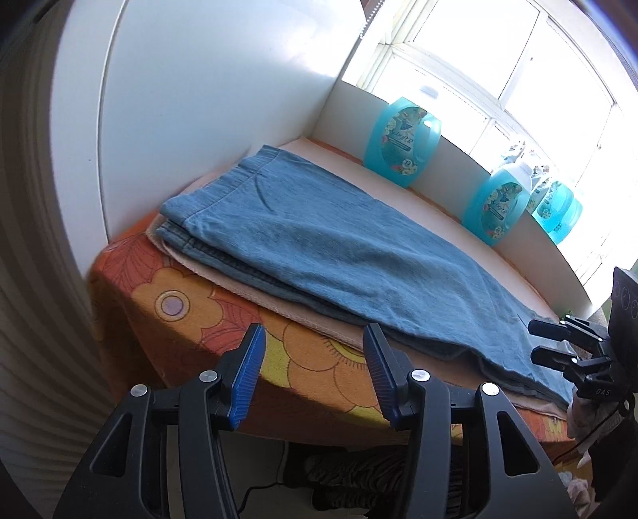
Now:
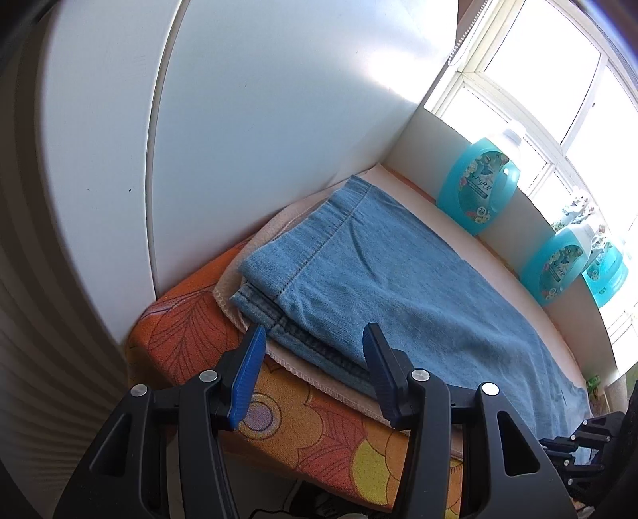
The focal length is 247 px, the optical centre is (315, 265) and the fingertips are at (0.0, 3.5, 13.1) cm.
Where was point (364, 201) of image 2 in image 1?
[272, 162]
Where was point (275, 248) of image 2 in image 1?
[186, 196]
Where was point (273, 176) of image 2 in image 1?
[185, 149]
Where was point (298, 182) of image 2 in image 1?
[215, 155]
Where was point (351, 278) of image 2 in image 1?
[248, 213]
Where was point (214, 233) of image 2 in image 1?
[146, 194]
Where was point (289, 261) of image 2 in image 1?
[196, 203]
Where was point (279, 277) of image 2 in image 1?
[185, 211]
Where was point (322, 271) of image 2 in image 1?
[224, 209]
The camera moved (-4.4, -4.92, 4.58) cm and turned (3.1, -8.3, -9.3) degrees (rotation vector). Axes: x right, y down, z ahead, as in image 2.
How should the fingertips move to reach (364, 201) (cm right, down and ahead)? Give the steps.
Match in image 1: (272, 162)
Lens distortion: too large to triangulate
Depth ~ 26.9 cm
Right of the camera ~ 5.6 cm
Down from the camera ~ -7.3 cm
Offset = (right, down, depth) - fingertips = (5.6, -7.3, 26.9) - (0.0, 3.5, 13.1) = (5.6, -10.8, 13.8) cm
Between the fingers? no
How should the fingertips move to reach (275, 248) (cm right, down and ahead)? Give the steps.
Match in image 1: (186, 196)
Lens distortion: too large to triangulate
Depth ~ 15.7 cm
Right of the camera = (x - centre x) * depth / focal length = (275 - 315) * 15.7 / 247 = -2.5 cm
Down from the camera = (y - centre y) * depth / focal length = (248 - 265) * 15.7 / 247 = -1.1 cm
Offset = (right, down, depth) - fingertips = (-2.5, -1.1, 15.7) - (0.0, 3.5, 13.1) = (-2.5, -4.6, 2.6) cm
Between the fingers? no
